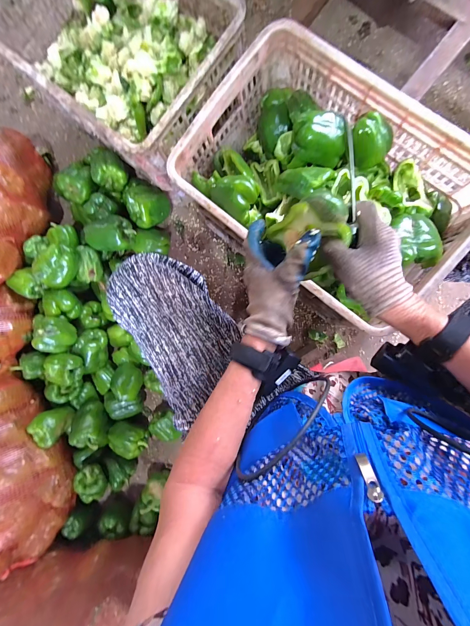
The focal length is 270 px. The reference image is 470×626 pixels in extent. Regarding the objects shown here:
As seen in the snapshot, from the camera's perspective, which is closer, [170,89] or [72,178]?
[170,89]

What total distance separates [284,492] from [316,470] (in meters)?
0.035

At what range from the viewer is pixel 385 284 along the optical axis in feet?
0.960

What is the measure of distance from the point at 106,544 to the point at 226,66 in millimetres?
1169

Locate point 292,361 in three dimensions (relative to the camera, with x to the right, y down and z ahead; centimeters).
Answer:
(7.7, 6.5, 36.4)

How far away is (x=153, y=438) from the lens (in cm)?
82.5

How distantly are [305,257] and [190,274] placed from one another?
0.753 feet

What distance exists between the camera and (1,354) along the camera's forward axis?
691 millimetres

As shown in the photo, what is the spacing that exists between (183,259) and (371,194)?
51.3cm

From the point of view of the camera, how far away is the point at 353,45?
731mm

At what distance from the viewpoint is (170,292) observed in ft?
1.368

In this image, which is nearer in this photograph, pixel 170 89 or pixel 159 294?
pixel 159 294

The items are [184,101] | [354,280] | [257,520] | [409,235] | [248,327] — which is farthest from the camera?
[184,101]

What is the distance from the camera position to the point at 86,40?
653 millimetres

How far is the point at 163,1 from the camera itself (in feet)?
1.869

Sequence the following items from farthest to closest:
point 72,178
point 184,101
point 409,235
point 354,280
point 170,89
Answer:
point 72,178
point 170,89
point 184,101
point 409,235
point 354,280

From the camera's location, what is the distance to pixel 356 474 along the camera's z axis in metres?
0.186

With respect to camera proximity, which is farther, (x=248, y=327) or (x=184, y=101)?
(x=184, y=101)

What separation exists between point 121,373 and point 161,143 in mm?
568

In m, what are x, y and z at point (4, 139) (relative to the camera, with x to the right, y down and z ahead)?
(-0.606, -0.456, 0.712)

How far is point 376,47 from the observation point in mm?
719

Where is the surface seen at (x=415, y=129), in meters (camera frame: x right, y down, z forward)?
(0.322, -0.326, 0.482)

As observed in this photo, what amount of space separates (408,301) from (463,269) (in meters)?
0.290
